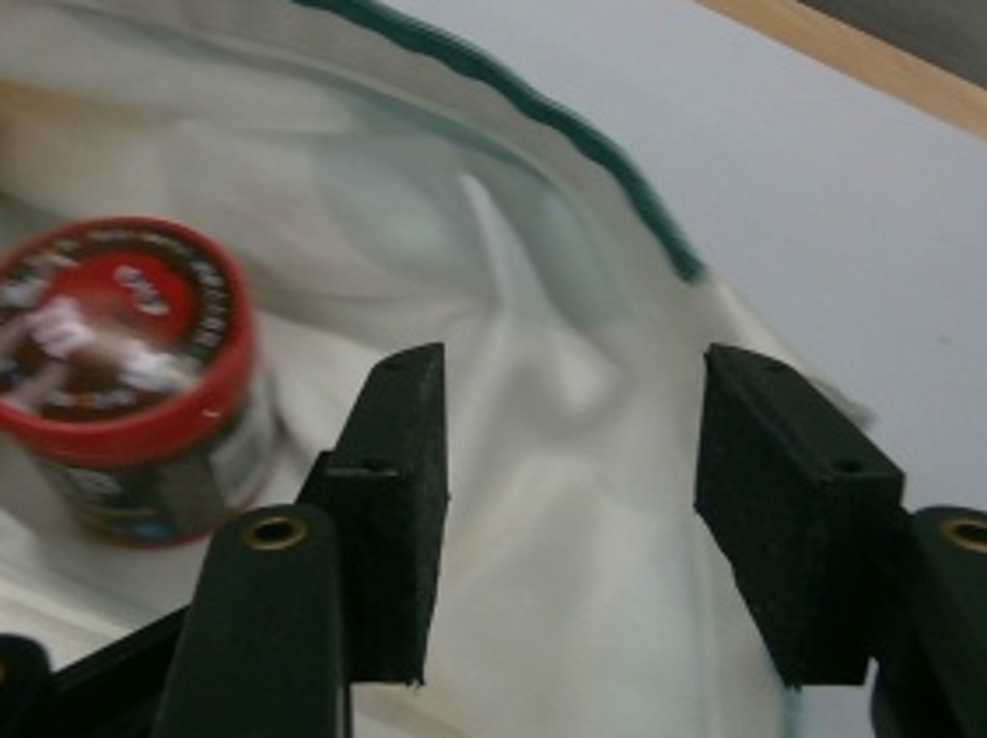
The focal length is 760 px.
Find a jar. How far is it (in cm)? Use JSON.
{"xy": [110, 382], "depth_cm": 16.7}
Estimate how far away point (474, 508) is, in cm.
23.2
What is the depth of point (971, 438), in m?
0.29
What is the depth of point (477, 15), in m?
0.40
